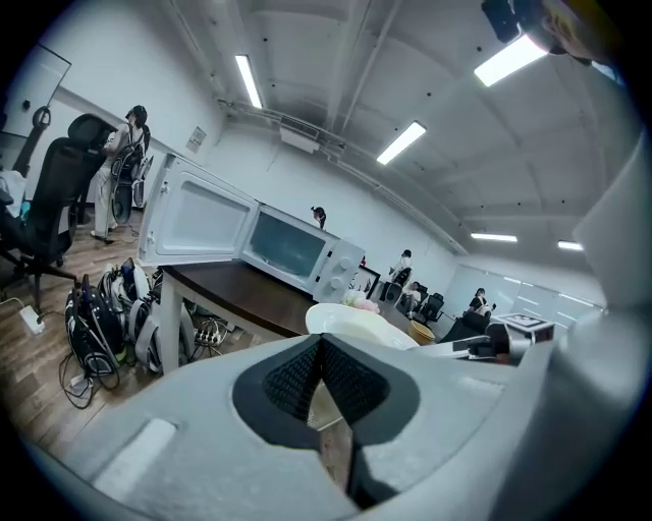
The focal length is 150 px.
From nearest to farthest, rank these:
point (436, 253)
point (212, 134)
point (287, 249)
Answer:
point (287, 249)
point (212, 134)
point (436, 253)

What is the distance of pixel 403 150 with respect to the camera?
2051 mm

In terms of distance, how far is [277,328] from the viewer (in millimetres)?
342

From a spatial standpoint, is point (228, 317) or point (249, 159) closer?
point (228, 317)

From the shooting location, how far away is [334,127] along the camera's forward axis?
289.0 cm

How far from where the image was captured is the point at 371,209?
149.79 inches

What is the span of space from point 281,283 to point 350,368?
56.1 centimetres

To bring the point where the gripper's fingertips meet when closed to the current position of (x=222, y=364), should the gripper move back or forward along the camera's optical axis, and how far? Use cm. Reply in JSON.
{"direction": "back", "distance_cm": 5.0}

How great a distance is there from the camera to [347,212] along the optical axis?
377.6 cm

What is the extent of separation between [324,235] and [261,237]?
0.836ft

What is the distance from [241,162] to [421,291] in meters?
5.86

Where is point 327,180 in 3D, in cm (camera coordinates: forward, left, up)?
(362.1, -8.2, 197.7)

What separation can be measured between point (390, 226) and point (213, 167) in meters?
5.03

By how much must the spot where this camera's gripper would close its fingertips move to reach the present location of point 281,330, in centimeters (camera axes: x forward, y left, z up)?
(23.4, 11.0, -11.8)

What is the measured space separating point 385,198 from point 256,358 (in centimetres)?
440.1

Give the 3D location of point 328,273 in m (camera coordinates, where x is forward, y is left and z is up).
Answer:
(0.543, -0.015, -0.050)

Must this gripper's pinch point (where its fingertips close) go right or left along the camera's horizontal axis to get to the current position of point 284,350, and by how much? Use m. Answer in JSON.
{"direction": "left", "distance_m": 0.031}

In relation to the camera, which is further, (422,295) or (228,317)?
(422,295)

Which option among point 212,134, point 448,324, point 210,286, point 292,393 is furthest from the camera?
point 448,324

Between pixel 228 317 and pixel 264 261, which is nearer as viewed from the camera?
pixel 228 317

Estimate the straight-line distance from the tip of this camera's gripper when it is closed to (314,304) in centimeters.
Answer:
46.2

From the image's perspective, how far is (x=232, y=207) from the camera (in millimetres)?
434

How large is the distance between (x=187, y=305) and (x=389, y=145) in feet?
10.69

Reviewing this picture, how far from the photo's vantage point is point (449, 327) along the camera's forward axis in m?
3.38

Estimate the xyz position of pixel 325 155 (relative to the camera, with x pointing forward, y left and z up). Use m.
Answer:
(3.515, -0.032, 2.675)

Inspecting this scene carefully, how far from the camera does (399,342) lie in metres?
0.16

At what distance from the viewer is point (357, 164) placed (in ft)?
11.08
